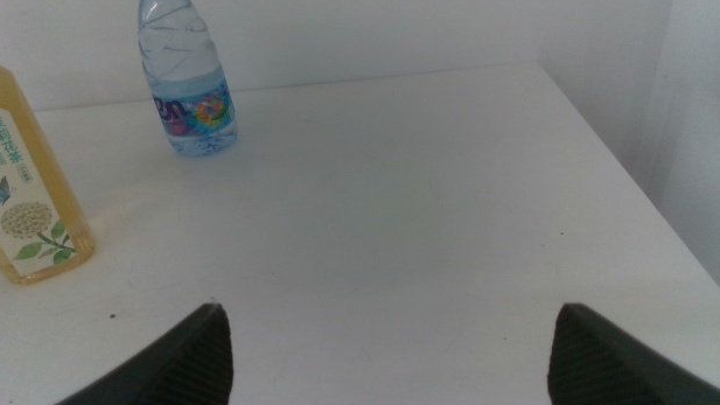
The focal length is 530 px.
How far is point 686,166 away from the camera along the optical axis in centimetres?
58.2

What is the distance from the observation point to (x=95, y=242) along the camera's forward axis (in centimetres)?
39.9

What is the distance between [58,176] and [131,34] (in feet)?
0.91

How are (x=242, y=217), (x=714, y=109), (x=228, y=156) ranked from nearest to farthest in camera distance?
(x=242, y=217), (x=228, y=156), (x=714, y=109)

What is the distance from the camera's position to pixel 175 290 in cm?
34.7

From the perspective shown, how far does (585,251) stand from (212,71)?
33.6 centimetres

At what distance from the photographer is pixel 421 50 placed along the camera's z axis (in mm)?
600

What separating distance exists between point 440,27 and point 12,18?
45.9cm

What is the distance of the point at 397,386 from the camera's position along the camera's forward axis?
0.27 m

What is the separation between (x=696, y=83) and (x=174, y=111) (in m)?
0.52

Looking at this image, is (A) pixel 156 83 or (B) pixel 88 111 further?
(B) pixel 88 111

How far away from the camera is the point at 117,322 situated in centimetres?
32.7

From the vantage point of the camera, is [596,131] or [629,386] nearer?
[629,386]

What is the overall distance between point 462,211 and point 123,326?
0.24 metres

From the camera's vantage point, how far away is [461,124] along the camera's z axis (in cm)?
50.6

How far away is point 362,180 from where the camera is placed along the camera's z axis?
0.44 metres

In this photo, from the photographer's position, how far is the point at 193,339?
0.319 feet

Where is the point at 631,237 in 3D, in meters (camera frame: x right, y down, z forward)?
(0.180, 0.023, 0.353)

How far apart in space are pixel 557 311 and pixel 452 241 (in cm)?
8.5

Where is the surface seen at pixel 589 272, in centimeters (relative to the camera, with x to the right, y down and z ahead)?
(14.2, 4.3, 32.9)

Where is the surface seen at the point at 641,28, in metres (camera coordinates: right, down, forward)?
(0.316, -0.195, 0.599)

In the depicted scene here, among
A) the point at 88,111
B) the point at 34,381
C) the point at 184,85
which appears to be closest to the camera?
the point at 34,381

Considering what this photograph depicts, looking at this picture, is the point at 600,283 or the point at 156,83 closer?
the point at 600,283
